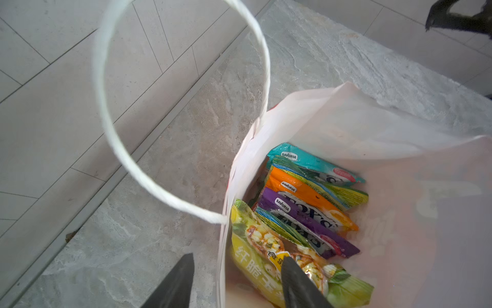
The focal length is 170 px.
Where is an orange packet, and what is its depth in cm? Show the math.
Position in the image: (313, 204)
Edges: (268, 173), (349, 230)
Size in pixels = sqrt((349 - 268)^2 + (230 - 173)^2) = 99 px
Physical size: about 13.7 cm
Depth = focal length * physical size / size in pixels = 170 * 13.7 / 99 = 23.5 cm
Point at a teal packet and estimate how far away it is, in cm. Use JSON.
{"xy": [330, 173], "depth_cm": 26.6}
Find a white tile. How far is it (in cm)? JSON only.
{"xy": [45, 219], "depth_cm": 30.2}
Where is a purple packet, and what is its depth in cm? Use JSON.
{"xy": [330, 245], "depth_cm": 23.2}
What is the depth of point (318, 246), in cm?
23.9
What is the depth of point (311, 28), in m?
0.537
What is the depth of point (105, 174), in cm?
36.3
